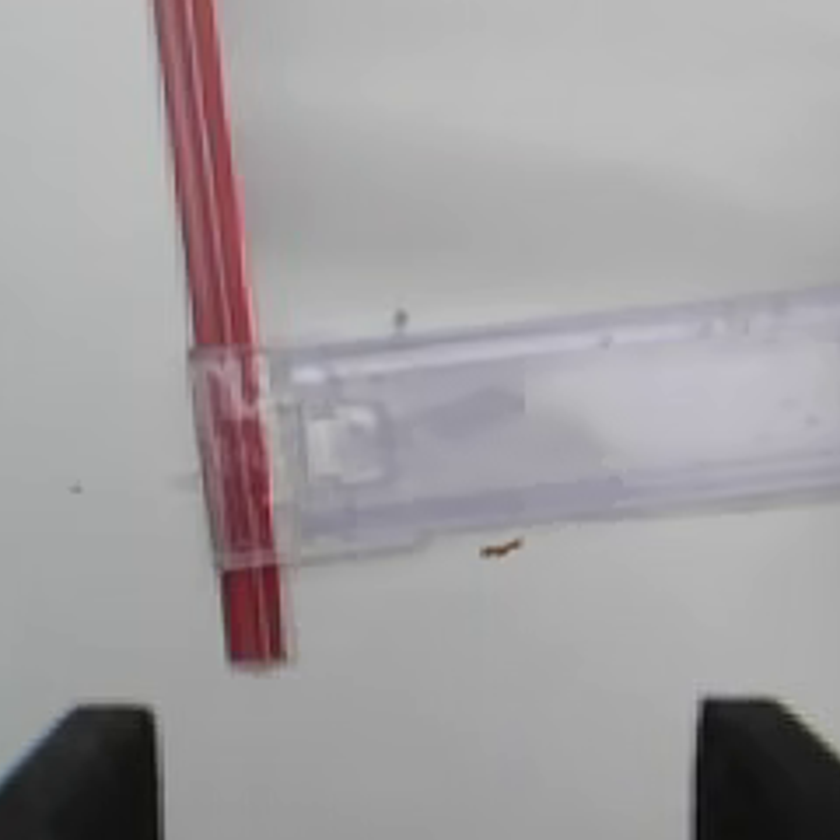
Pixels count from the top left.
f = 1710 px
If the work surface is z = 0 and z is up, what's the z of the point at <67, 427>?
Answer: 0 mm
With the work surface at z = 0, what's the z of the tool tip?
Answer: 178 mm
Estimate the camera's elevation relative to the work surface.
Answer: 297 mm
